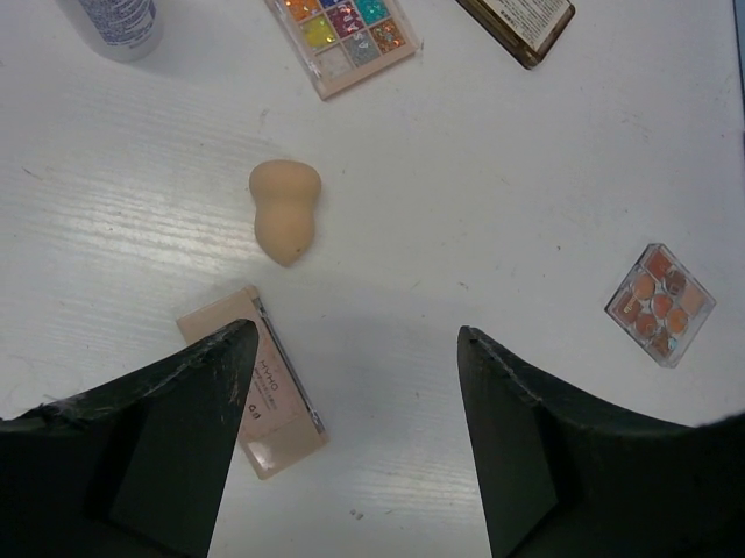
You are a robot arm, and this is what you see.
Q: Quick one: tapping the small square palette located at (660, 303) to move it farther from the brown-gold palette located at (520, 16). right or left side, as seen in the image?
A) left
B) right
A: A) left
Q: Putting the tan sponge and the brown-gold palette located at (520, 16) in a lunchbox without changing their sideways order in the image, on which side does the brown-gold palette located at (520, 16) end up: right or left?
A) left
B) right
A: B) right
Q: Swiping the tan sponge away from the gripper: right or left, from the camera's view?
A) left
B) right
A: A) left
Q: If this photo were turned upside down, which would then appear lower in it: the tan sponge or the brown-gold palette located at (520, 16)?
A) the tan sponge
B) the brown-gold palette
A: B) the brown-gold palette
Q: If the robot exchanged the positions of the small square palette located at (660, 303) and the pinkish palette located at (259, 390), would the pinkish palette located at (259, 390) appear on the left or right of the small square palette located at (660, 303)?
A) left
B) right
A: B) right
